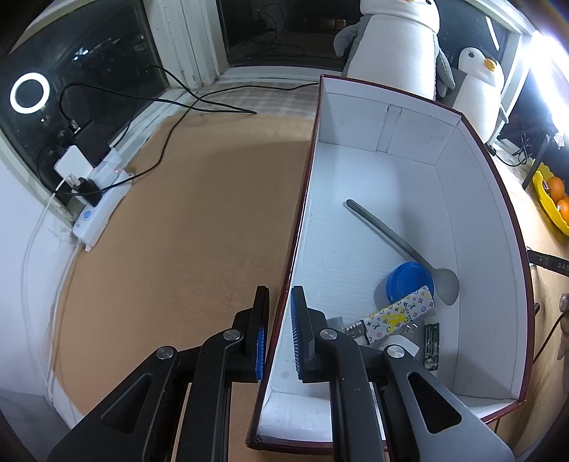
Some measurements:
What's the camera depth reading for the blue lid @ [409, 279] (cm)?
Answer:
The depth is 17.2 centimetres.
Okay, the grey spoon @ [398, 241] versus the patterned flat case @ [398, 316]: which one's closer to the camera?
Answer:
It looks like the patterned flat case is nearer.
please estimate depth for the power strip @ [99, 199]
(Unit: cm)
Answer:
Around 22.8 centimetres.
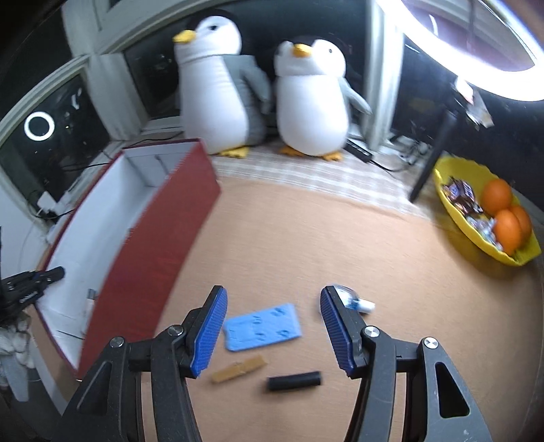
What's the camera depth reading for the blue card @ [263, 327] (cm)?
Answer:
The depth is 20.4 centimetres.
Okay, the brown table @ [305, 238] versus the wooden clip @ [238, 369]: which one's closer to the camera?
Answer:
It looks like the wooden clip is nearer.
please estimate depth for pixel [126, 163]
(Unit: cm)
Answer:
Around 30.1 centimetres.
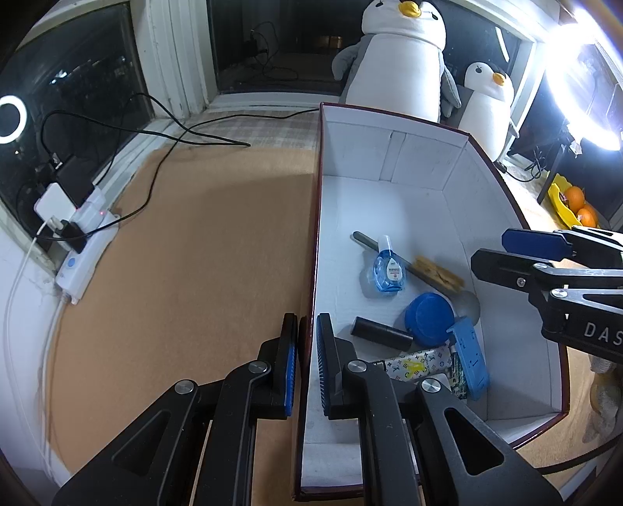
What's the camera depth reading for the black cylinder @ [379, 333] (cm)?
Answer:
The depth is 18.1 centimetres.
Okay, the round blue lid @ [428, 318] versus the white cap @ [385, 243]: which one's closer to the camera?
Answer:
It looks like the round blue lid is nearer.
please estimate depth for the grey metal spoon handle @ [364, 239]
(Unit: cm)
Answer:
Around 24.2 centimetres.
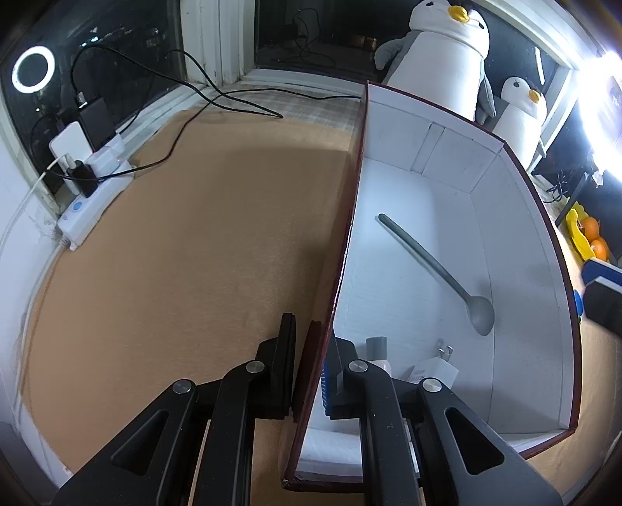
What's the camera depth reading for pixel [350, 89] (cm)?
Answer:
The depth is 39.1 centimetres.
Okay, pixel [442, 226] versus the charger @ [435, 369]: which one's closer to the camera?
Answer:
It looks like the charger @ [435, 369] is nearer.
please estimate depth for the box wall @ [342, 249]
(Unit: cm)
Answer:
Around 9.6 centimetres.
